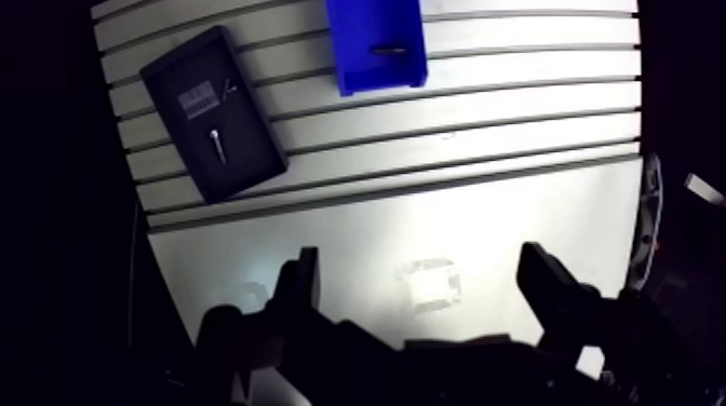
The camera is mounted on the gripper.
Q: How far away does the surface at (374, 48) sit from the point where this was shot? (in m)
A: 0.50 m
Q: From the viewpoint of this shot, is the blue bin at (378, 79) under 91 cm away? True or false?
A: True
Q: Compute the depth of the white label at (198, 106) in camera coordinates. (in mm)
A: 516 mm
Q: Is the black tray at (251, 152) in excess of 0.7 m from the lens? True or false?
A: False
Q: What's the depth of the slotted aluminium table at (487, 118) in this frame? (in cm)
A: 54 cm
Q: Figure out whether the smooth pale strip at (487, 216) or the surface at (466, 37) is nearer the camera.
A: The surface at (466, 37)
